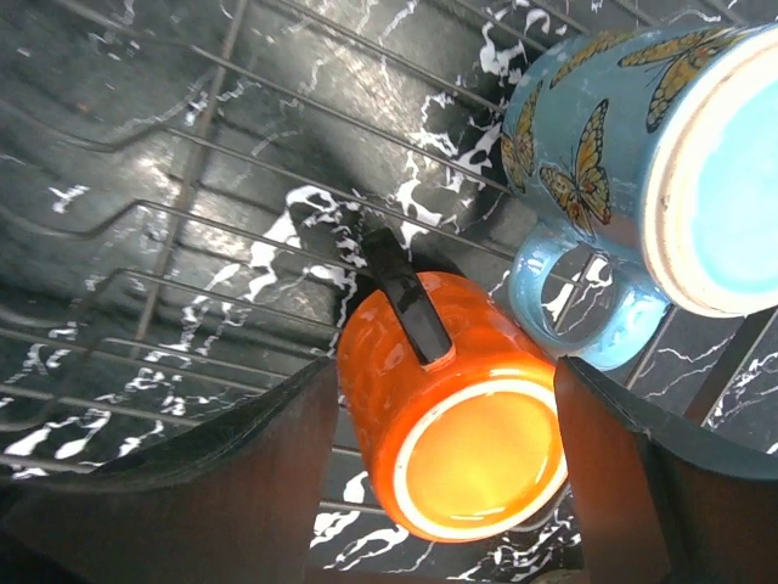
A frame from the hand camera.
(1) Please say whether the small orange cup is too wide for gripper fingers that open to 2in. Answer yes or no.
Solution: yes
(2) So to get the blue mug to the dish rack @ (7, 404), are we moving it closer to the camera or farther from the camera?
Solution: farther
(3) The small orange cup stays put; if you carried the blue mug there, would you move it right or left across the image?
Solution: left
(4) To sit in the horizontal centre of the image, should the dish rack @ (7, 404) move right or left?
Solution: right
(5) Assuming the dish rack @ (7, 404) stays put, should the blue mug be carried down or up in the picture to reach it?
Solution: down
